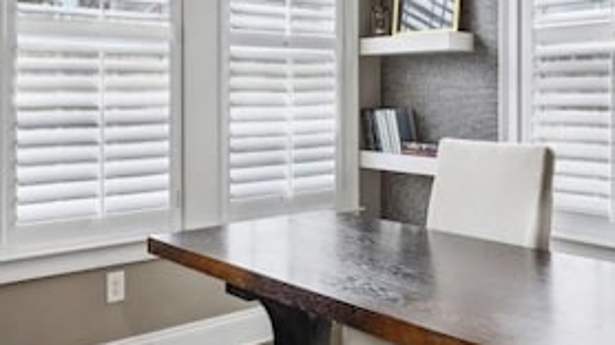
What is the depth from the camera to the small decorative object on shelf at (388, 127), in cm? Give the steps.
Edges: (361, 130), (415, 130)
True span parallel to the image plane ≈ 28.6 cm
Apparent span = 415 − 361 = 54 px
Focal length ≈ 720 px
Depth = focal length × true span ÷ apparent span = 720 × 28.6 ÷ 54 = 381.3 cm
